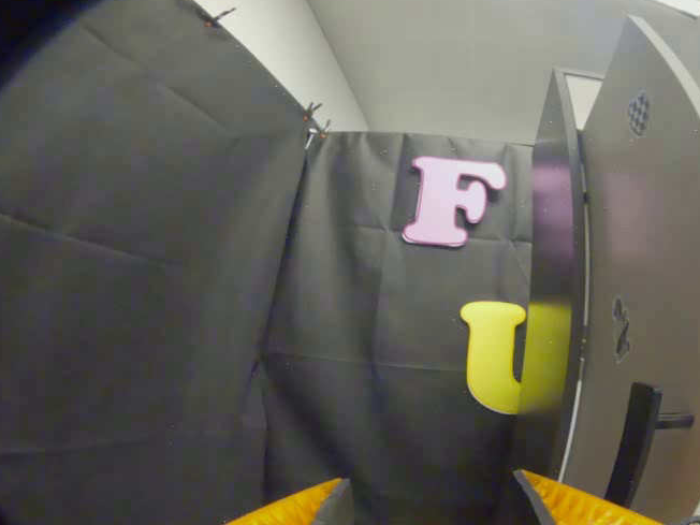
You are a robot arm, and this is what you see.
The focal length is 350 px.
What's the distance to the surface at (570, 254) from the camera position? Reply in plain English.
About 36.5 cm.
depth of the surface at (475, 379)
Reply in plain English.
Roughly 78.4 cm.
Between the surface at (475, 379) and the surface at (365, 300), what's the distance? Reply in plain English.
Roughly 38.4 cm.
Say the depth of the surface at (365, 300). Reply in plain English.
Close to 94.3 cm.
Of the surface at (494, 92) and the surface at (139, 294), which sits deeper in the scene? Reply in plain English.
The surface at (494, 92), it's more distant.
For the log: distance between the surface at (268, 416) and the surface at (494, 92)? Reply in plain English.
About 261.7 cm.
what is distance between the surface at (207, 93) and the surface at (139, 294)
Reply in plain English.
roughly 55.9 cm
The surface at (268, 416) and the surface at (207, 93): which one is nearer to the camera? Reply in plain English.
Should be the surface at (207, 93).
